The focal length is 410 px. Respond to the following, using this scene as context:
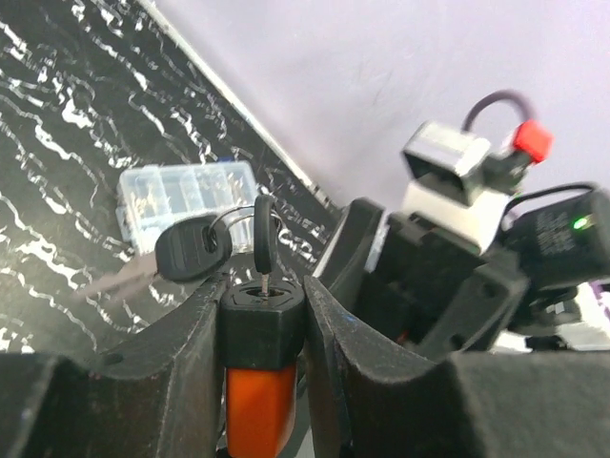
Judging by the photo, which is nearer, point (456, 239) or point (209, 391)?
point (209, 391)

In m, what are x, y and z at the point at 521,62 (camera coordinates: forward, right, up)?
(0.550, 0.276, 0.213)

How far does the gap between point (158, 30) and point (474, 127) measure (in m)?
0.516

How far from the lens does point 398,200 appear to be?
2.545ft

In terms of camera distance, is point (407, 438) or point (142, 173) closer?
point (407, 438)

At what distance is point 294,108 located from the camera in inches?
28.79

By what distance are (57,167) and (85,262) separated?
0.408 feet

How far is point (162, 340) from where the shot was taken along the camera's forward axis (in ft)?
0.271

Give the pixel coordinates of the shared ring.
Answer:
[240, 218]

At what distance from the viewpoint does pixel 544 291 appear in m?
0.309

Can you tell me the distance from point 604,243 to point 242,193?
0.455 meters

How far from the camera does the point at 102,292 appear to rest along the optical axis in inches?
18.68

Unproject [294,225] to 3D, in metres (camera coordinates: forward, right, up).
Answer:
(0.716, -0.020, 0.006)

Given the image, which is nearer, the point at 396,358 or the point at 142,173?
the point at 396,358

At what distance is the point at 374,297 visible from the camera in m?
0.288

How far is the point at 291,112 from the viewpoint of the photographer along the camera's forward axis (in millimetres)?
738

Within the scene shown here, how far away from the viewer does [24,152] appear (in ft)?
1.516

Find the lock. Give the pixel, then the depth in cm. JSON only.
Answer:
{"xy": [258, 329], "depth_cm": 11.4}

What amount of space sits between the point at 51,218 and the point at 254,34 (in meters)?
0.425
